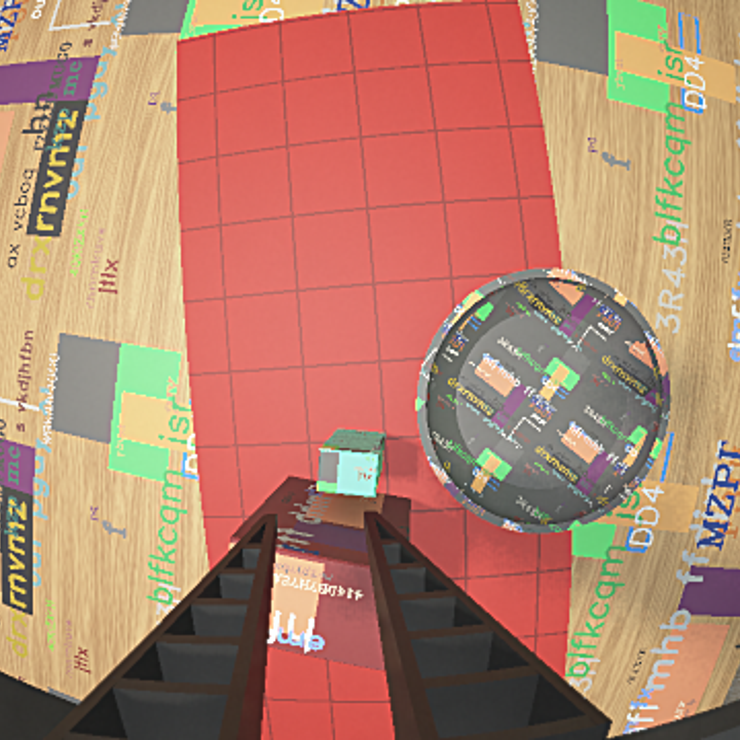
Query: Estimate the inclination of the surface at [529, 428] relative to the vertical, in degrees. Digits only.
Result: 90
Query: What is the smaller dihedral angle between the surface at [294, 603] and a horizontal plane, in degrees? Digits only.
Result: 0
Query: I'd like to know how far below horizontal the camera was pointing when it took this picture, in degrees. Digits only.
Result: 85
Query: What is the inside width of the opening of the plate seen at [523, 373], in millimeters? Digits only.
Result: 126
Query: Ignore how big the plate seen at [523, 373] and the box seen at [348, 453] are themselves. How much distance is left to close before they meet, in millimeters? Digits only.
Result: 18
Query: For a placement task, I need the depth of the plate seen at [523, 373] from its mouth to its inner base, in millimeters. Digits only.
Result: 14
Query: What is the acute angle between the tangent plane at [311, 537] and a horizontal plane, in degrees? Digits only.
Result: 90
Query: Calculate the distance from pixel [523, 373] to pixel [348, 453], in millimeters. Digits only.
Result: 108
